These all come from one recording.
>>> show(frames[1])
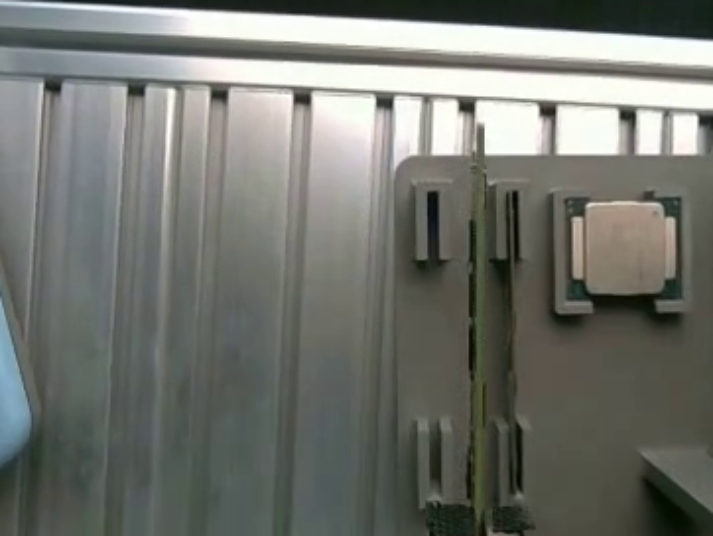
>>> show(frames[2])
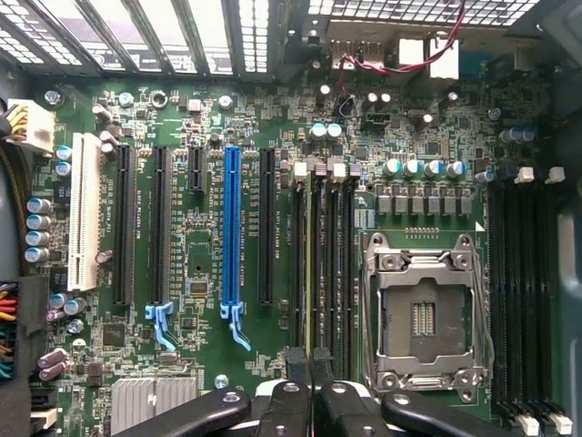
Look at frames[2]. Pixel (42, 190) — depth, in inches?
Roughly 8.2 inches.
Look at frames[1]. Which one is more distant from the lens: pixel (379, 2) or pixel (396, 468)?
Pixel (379, 2).
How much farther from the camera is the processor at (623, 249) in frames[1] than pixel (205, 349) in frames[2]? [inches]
5.3 inches.
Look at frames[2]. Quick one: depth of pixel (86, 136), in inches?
Roughly 7.8 inches.
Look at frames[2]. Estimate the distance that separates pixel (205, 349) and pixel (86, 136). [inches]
Roughly 5.5 inches.
